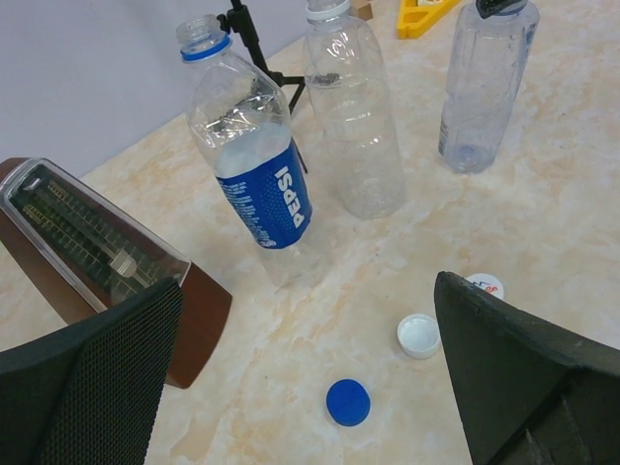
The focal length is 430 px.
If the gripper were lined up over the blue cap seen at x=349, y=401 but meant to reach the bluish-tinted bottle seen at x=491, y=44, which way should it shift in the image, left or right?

right

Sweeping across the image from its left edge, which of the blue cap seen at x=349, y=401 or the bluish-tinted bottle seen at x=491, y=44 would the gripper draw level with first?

the blue cap

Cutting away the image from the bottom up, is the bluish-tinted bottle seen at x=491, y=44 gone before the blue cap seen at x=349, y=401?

no

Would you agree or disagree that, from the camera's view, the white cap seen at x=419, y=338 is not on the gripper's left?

agree

